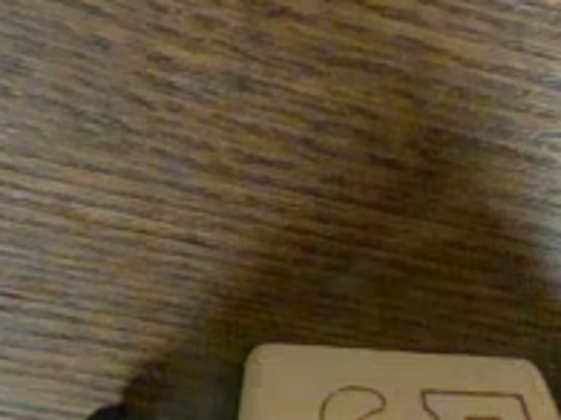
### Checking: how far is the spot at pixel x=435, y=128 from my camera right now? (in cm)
Roughly 9.0 cm from the viewpoint.

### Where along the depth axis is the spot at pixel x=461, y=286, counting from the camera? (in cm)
Looks like 9.6 cm.

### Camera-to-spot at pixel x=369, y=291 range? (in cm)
The spot at pixel x=369, y=291 sits about 9.6 cm away.

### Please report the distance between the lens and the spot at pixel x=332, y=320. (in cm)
9.8 cm, roughly.

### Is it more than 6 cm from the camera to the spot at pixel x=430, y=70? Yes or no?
Yes.

